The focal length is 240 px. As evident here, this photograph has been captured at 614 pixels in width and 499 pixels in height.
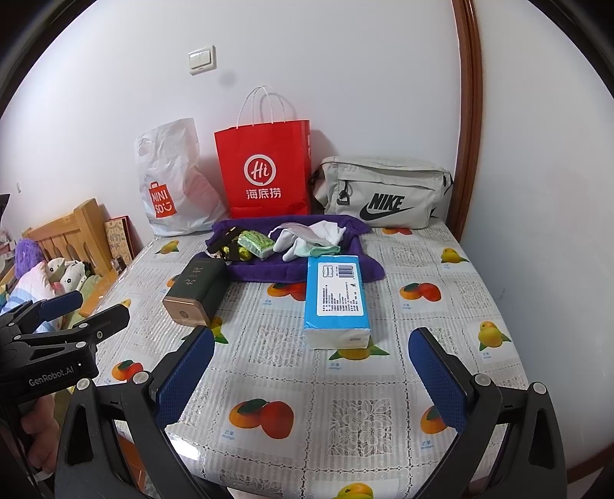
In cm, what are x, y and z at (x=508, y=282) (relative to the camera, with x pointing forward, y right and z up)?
(46.3, 52.0, -5.7)

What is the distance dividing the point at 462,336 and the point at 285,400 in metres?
0.29

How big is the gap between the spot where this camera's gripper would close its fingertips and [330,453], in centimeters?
20.4

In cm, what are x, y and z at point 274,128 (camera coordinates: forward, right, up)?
(49.7, -8.9, 31.8)

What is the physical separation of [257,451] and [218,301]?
10.45 inches

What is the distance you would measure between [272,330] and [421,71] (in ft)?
2.54

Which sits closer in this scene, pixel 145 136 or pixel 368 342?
pixel 368 342

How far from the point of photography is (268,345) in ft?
1.12

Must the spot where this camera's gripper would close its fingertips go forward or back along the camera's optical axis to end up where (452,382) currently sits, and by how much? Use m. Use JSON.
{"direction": "back", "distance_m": 0.062}

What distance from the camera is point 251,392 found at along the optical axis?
0.28 meters

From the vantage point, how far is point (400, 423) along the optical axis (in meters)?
0.23

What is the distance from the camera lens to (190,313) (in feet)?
1.12

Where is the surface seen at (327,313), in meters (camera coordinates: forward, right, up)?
(0.315, 0.021, -0.071)

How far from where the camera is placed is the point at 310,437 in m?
0.23

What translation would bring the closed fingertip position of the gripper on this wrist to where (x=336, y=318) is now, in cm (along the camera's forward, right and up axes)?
(18.0, 3.2, -4.0)

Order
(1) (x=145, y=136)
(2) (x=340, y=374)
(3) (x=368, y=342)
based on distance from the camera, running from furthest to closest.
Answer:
1. (1) (x=145, y=136)
2. (3) (x=368, y=342)
3. (2) (x=340, y=374)

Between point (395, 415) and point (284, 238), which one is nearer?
point (395, 415)

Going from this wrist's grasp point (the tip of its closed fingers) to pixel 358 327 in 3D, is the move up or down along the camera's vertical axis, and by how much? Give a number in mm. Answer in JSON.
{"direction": "down", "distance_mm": 51}

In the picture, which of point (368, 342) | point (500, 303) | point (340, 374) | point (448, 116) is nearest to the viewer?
point (340, 374)

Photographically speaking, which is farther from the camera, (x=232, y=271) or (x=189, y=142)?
(x=189, y=142)

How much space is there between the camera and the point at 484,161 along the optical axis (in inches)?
20.51

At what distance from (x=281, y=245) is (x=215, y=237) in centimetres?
17.6

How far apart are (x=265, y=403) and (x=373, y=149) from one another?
680 mm

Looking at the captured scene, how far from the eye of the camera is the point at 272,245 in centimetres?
51.1

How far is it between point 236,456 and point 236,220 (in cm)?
54.2

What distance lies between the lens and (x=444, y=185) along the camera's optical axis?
1.977 feet

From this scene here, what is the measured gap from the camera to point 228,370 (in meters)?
0.30
